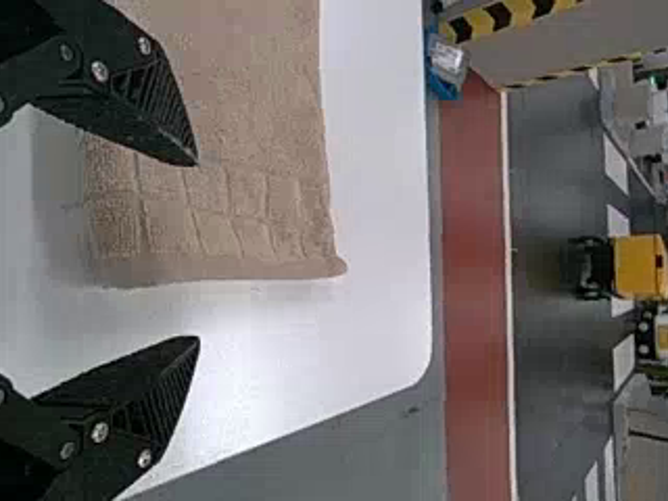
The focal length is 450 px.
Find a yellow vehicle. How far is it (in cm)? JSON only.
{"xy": [625, 261], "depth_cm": 412.6}
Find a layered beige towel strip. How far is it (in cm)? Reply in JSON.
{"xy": [228, 220], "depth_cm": 24.8}
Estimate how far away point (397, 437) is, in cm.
186.4
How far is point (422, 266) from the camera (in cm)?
44.4
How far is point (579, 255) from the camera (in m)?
4.623
